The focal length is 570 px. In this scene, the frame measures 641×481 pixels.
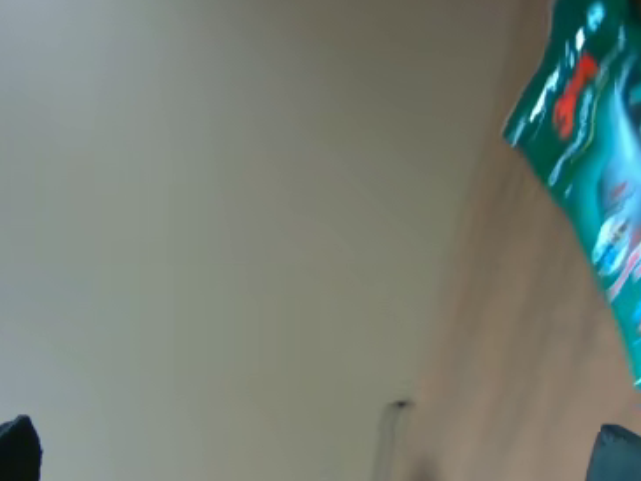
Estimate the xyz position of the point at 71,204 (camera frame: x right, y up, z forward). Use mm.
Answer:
(-262, 38, 595)

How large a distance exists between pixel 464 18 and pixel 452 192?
185 millimetres

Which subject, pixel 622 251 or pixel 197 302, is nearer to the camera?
pixel 622 251

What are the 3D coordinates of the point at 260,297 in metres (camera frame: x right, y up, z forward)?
(-0.066, -0.062, 0.625)

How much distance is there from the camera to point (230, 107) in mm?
597

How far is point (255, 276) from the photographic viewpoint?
0.62 metres

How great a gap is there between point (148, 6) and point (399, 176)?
0.32 m

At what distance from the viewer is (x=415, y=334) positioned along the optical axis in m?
0.65

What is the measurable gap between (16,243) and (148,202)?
145 mm

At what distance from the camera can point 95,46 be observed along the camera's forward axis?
1.894 ft

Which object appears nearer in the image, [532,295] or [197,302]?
[532,295]

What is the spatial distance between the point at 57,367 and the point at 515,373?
1.551 ft

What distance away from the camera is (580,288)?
1.222 feet

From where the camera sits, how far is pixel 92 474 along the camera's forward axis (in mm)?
632

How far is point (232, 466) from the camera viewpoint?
647mm

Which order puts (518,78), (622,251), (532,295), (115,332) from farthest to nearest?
1. (115,332)
2. (518,78)
3. (532,295)
4. (622,251)

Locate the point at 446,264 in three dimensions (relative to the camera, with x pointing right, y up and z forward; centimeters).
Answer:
(14.0, -2.6, 63.6)

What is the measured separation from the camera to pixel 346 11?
0.59 meters

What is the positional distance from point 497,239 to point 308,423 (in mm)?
303

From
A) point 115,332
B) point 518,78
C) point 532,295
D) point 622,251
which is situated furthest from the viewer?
point 115,332

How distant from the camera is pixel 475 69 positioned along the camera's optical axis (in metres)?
0.61

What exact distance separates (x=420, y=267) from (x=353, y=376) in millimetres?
144
